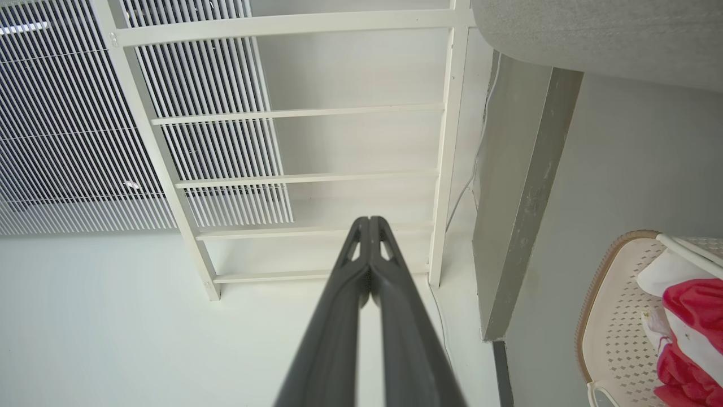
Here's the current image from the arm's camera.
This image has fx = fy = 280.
Question: distance from camera to the spot at x=335, y=165 (millimetres)?
Answer: 1096 mm

Question: Looking at this photo, what's the depth of the spot at x=672, y=232 (millimetres)?
Answer: 413 mm

Question: Tell me which of the spot at x=508, y=380 and the spot at x=585, y=147 is more distant from the lens.
Answer: the spot at x=508, y=380

Question: How far from the camera would you say the spot at x=237, y=200 is (millimetres)?
Answer: 933 mm

